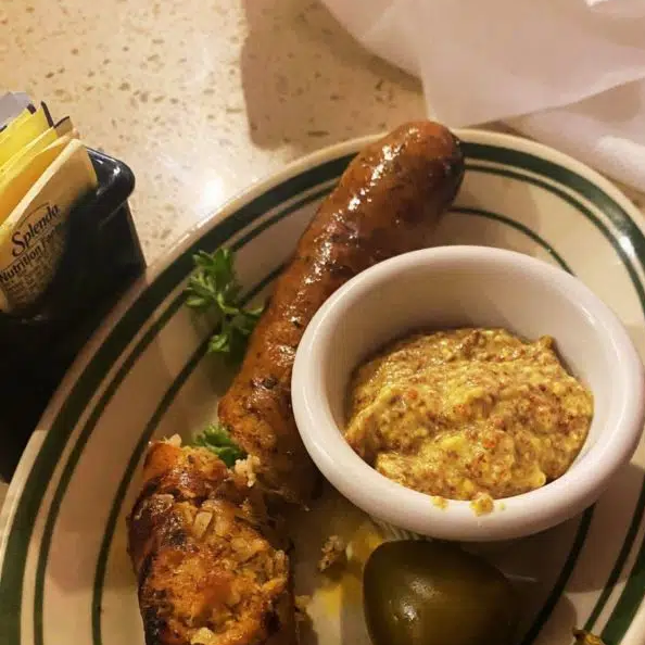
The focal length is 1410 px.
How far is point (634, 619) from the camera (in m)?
0.307
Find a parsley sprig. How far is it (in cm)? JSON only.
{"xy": [222, 301], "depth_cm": 37.3}
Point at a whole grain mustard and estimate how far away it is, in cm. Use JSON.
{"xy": [467, 413], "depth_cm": 31.8}
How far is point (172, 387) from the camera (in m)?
0.373
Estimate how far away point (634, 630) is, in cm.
30.5
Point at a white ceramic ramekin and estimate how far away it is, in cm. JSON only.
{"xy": [476, 305], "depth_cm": 35.1}
